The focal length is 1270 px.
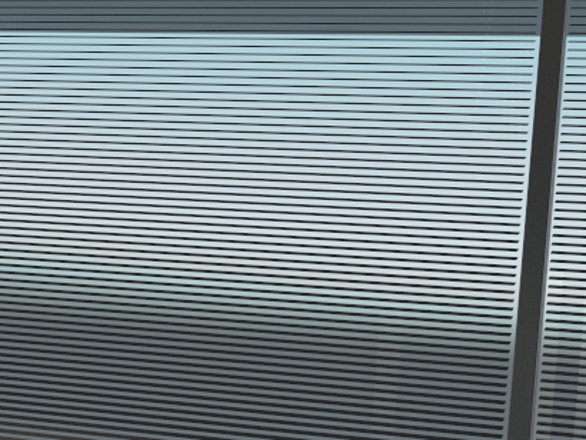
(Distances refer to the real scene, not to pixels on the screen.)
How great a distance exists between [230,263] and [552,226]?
0.76m

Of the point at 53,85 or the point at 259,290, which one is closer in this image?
the point at 259,290

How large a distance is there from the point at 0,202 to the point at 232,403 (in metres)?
0.81

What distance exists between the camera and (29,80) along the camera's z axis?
10.6 feet

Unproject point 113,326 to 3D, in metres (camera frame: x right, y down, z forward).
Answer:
(-0.43, 0.26, 3.06)

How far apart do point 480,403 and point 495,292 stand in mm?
248

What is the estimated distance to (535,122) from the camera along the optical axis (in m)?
2.75

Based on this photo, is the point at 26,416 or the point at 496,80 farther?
the point at 26,416

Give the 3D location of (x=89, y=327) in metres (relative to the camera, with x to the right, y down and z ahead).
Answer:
(-0.49, 0.26, 3.11)

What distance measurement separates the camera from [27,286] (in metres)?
3.19

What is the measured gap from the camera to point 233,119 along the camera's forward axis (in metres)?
3.05

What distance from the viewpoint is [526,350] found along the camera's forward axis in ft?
8.84

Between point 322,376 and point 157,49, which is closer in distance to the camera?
point 322,376

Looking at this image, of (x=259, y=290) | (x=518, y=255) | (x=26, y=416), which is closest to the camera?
(x=518, y=255)

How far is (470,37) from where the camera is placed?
2.86 metres

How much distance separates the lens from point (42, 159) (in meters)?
3.22

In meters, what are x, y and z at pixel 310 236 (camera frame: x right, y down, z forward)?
(0.04, 0.04, 2.94)

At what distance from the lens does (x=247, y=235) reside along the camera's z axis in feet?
9.71

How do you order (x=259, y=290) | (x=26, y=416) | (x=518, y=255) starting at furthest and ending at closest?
(x=26, y=416)
(x=259, y=290)
(x=518, y=255)

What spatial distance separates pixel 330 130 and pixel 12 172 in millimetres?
846

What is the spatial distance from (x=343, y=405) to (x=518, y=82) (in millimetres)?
814

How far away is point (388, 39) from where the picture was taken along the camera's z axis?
2.91 meters

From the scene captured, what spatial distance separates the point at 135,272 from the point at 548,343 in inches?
40.2
